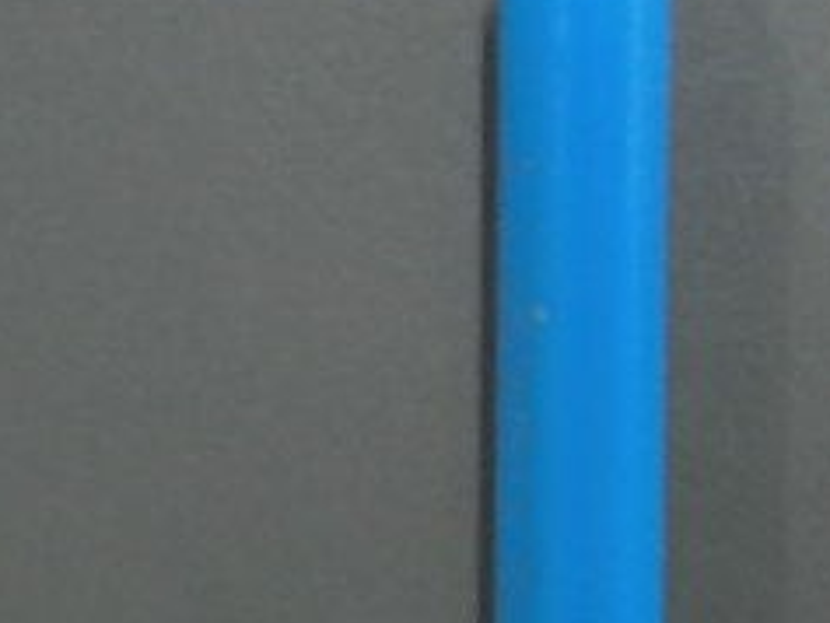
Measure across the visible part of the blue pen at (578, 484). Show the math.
True span ≈ 1.4 cm
Edge pixels: (499, 484), (660, 485)
Span in the image = √((660 − 499)² + (485 − 484)²) = 161 px
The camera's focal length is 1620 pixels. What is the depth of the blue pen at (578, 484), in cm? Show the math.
Distance from the camera = focal length × true span ÷ span in the image = 1620 × 1.4 ÷ 161 = 14.1 cm
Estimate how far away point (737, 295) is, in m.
0.15
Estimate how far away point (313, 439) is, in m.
0.15
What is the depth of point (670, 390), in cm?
15.3
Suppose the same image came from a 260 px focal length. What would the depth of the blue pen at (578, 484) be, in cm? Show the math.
Distance from the camera = focal length × true span ÷ span in the image = 260 × 1.4 ÷ 161 = 2.3 cm
